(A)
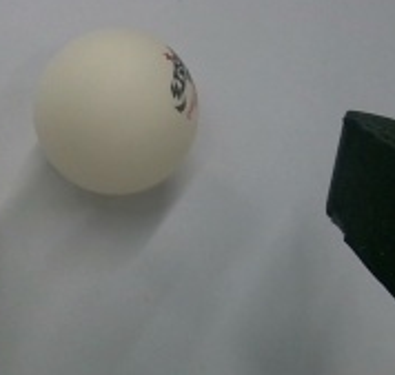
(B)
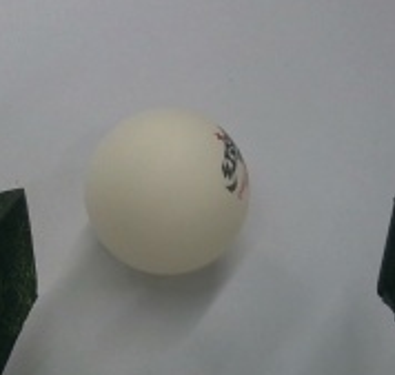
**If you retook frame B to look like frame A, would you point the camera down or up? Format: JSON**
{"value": "down"}

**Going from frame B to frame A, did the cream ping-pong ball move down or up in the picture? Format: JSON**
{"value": "up"}

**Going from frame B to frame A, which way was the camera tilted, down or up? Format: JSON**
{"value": "down"}

